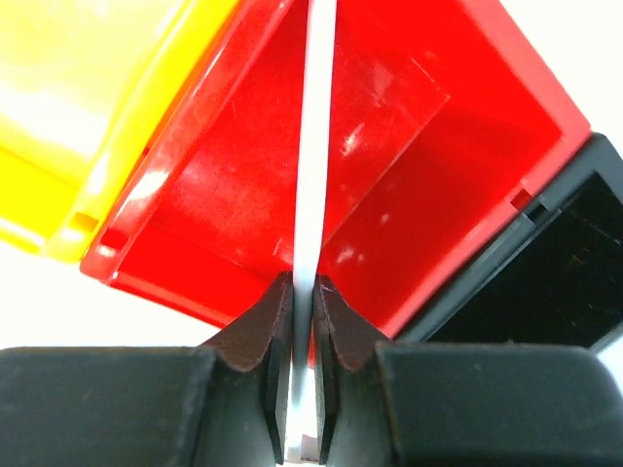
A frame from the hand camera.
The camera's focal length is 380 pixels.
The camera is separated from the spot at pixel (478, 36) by 11.3 centimeters.
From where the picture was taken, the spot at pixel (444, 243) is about 15.0 centimeters away.
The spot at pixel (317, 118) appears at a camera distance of 11.3 centimeters.
